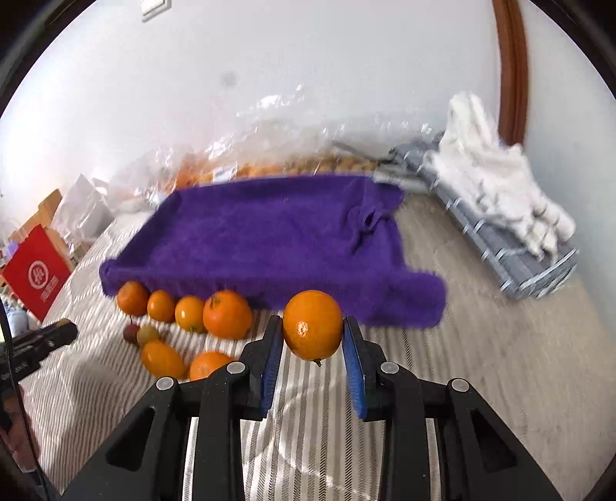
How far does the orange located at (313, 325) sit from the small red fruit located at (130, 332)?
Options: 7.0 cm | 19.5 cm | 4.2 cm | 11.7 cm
19.5 cm
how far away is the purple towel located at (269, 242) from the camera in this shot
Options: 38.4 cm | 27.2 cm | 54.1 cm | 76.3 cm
27.2 cm
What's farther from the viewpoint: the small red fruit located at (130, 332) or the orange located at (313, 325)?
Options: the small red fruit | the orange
the small red fruit
